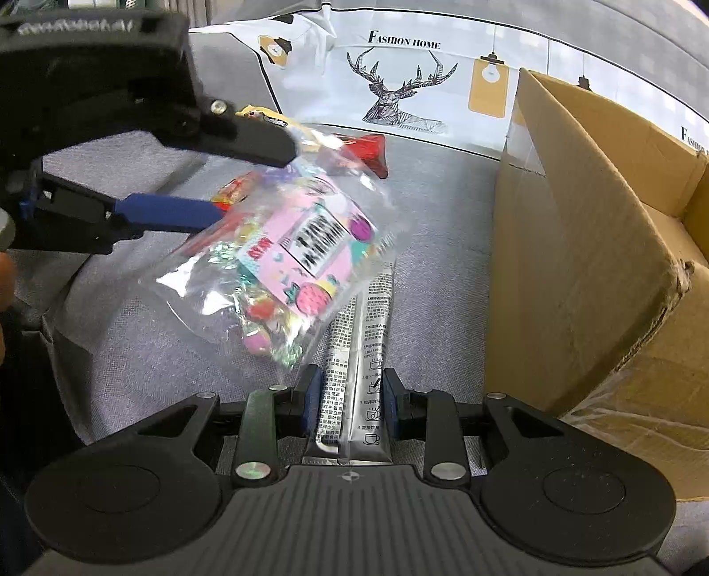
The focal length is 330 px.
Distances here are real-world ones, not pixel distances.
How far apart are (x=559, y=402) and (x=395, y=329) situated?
0.388ft

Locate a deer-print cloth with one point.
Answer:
[401,93]

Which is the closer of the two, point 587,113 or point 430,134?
point 587,113

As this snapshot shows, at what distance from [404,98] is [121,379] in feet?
1.710

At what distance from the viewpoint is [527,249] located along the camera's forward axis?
0.481 feet

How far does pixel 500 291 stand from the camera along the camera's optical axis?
0.613 feet

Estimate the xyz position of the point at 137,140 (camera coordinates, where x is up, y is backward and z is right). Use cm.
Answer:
(14.8, -24.0, -20.3)

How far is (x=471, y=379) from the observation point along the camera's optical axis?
0.564ft

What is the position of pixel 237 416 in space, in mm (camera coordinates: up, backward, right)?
(-32, -81, -31)

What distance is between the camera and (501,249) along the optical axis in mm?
210

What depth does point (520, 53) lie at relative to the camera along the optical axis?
388mm

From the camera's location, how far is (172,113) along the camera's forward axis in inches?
2.87

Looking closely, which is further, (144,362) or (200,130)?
(144,362)

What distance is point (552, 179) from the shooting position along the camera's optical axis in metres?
0.123

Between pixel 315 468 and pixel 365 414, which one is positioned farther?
pixel 365 414

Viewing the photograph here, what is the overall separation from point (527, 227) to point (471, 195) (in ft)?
0.539

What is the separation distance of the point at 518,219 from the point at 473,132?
1.008 feet

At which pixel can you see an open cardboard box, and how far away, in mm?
[576, 244], 91 mm

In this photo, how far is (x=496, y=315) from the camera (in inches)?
7.13
